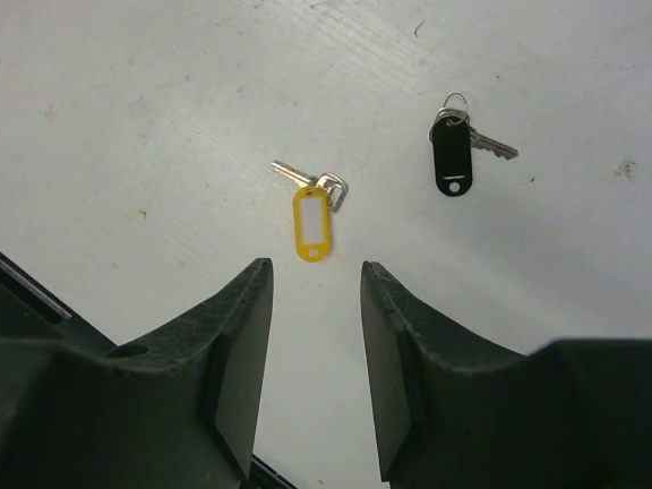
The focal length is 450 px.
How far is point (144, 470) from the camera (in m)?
0.053
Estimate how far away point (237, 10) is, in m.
0.283
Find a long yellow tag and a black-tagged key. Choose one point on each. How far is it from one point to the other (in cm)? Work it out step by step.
Long yellow tag: at (312, 240), depth ~ 28.7 cm
Black-tagged key: at (452, 127), depth ~ 26.6 cm
Offset in the image plane ~ 10.8 cm
Depth offset = 28.7 - 26.6 = 2.1 cm
Total distance = sqrt(offset in the image plane**2 + depth offset**2) = sqrt(10.8**2 + 2.1**2) = 11.0 cm
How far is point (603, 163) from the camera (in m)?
0.254
